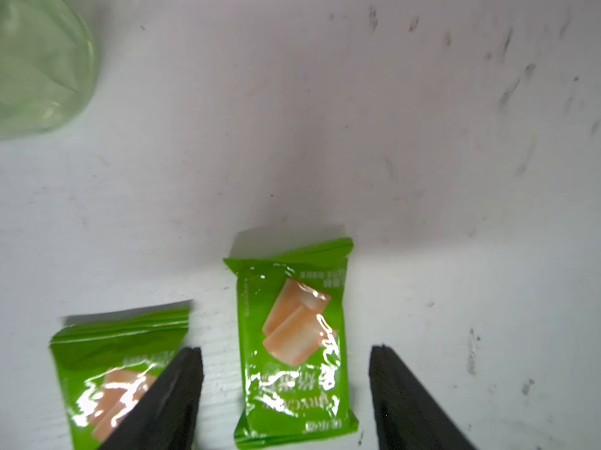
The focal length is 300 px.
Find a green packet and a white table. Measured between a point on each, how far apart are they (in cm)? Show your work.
Green packet: pixel (292, 324), depth ≈ 11.9 cm
White table: pixel (458, 157), depth ≈ 13.3 cm
Gap in the image plane ≈ 9.7 cm
Depth gap = 13.3 - 11.9 = 1.4 cm
Total distance = sqrt(gap in the image plane^2 + depth gap^2) = sqrt(9.7^2 + 1.4^2) = 9.8 cm
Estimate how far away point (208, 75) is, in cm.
12.4
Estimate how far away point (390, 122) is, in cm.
13.0
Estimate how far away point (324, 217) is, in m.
0.131
